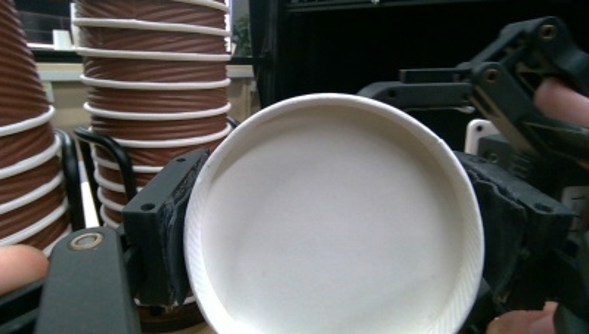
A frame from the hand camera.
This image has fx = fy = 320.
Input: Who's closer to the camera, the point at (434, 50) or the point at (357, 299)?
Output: The point at (357, 299).
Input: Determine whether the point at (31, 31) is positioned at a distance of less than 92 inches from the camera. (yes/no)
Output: Yes.
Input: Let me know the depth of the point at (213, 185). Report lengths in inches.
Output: About 3.4 inches.
